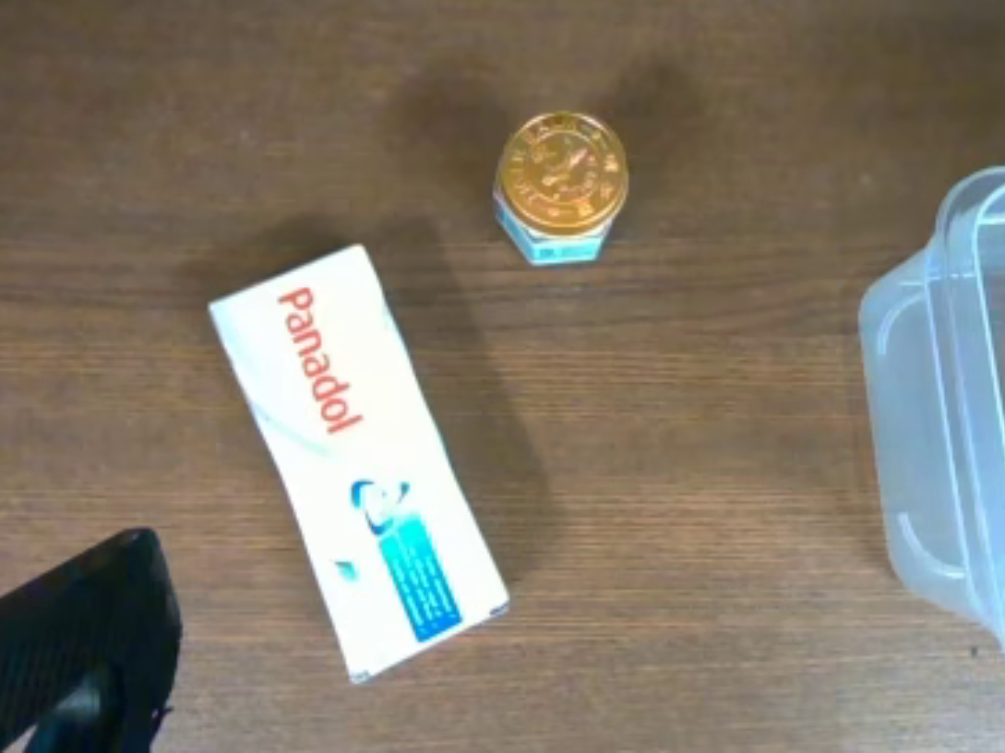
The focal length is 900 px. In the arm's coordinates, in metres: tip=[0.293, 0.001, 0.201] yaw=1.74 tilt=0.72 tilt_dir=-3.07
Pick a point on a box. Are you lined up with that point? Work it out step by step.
Box: at (408, 577)
Spot straight below the gripper: (560, 519)
Gap right in the image ≈ -0.044 m
Gap up in the image ≈ -0.016 m
Image right, in the arm's axes = (cos(yaw), sin(yaw)) = (cos(1.74), sin(1.74)) = (-0.168, 0.986)
Image up, in the arm's axes = (-sin(yaw), cos(yaw)) = (-0.986, -0.168)
Move = gap right · image right + gap up · image up = -0.044 · (-0.168, 0.986) + (-0.016) · (-0.986, -0.168) = (0.023, -0.041) m
Target = tip + move = (0.293, 0.001) + (0.023, -0.041) = (0.316, -0.040) m
Length of the move = √(0.023² + (-0.041)²) = 0.047 m
Lined up (within 0.02 m)? 0.047 ≥ 0.02, so no
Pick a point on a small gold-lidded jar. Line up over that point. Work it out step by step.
Small gold-lidded jar: at (563, 167)
Spot straight below the gripper: (560, 519)
Gap right in the image ≈ -0.004 m
Gap up in the image ≈ 0.104 m
Image right, in the arm's axes = (cos(yaw), sin(yaw)) = (cos(1.74), sin(1.74)) = (-0.168, 0.986)
Image up, in the arm's axes = (-sin(yaw), cos(yaw)) = (-0.986, -0.168)
Move = gap right · image right + gap up · image up = -0.004 · (-0.168, 0.986) + 0.104 · (-0.986, -0.168) = (-0.102, -0.021) m
Target = tip + move = (0.293, 0.001) + (-0.102, -0.021) = (0.191, -0.020) m
Length of the move = √((-0.102)² + (-0.021)²) = 0.104 m
Lined up already (within 0.02 m)? 0.104 ≥ 0.02, so no
